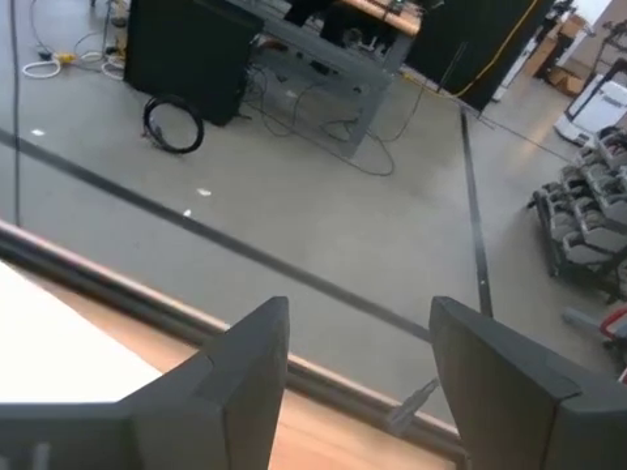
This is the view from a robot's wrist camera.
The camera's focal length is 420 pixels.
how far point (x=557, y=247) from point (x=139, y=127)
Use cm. 247.0cm.
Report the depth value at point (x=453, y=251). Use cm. 230.2cm.
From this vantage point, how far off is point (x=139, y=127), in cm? 203.8cm.
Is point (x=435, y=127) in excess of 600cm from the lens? No.
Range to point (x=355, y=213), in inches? 87.3in.
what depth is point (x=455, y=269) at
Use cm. 218.2cm.
